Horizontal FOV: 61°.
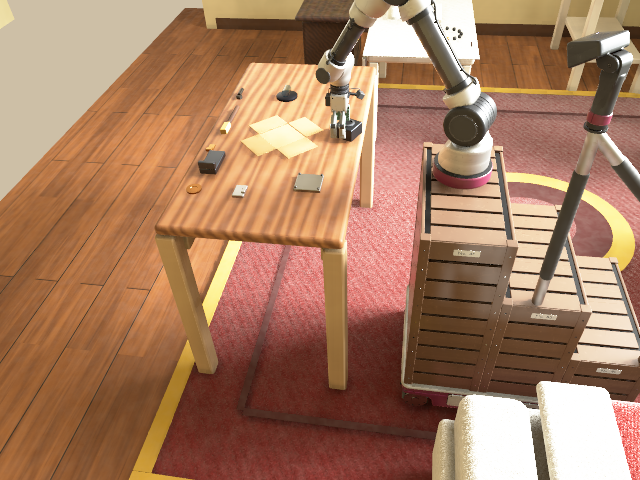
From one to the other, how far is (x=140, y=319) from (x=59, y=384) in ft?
1.37

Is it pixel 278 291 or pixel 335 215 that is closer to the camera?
pixel 335 215

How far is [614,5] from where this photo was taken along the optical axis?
4.34 meters

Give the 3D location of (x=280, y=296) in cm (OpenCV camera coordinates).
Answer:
(-18.2, 26.1, 249.0)

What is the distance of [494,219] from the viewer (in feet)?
5.01

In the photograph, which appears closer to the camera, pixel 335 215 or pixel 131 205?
pixel 335 215

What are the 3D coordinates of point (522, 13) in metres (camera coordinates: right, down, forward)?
(1.686, -1.886, 4.493)

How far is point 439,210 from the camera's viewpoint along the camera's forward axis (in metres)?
1.57

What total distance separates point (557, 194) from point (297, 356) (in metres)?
1.68

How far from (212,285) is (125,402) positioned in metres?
0.65

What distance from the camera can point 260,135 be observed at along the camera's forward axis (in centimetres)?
204.6

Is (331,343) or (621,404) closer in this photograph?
(621,404)

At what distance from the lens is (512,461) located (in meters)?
1.27

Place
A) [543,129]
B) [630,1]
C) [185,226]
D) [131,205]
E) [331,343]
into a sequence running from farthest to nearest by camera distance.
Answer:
1. [630,1]
2. [543,129]
3. [131,205]
4. [331,343]
5. [185,226]

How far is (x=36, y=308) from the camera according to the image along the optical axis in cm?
251.8

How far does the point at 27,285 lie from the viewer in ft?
8.63

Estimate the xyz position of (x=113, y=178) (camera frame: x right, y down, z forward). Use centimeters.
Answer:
(-125.4, -37.3, 327.6)

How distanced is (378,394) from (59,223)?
2.01m

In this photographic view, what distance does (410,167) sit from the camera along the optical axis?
3210 millimetres

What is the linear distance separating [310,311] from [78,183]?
1.77 m

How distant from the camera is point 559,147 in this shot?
10.846ft

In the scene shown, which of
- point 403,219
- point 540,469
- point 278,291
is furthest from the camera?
point 403,219

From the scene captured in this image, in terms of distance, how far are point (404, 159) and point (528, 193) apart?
750 mm
